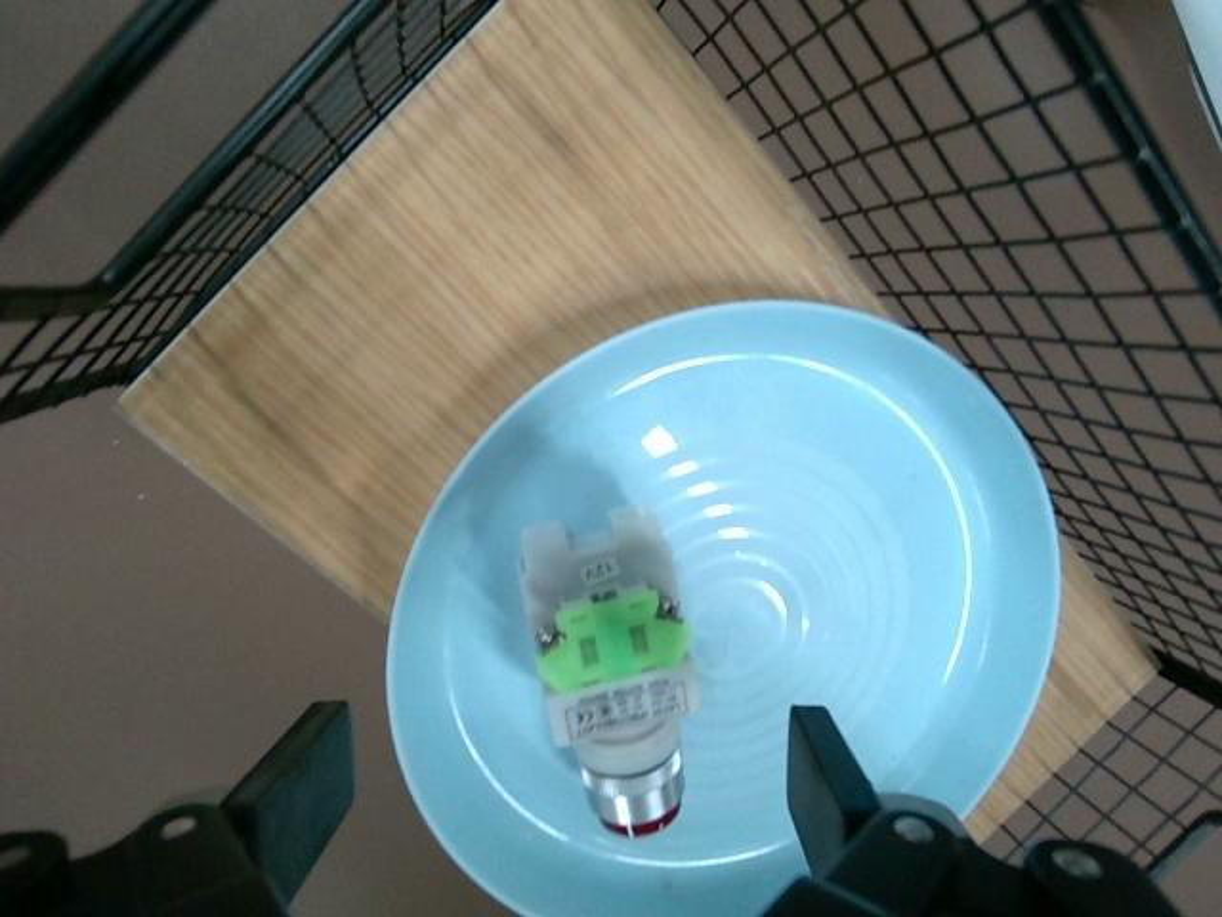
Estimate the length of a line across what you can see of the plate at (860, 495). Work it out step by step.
Actual span ≈ 18.1 cm
Opposite edges: (400, 760), (1035, 462)
Span in pixels = √((1035 - 400)² + (760 - 462)²) = 701 px
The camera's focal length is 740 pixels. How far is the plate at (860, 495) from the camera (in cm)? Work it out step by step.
Depth = focal length · actual span / span in pixels = 740 · 18.1 / 701 = 19.1 cm
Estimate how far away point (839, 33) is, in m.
0.14
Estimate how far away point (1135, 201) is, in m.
0.11
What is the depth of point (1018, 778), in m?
0.25
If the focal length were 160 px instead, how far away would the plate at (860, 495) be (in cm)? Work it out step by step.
Depth = focal length · actual span / span in pixels = 160 · 18.1 / 701 = 4.1 cm
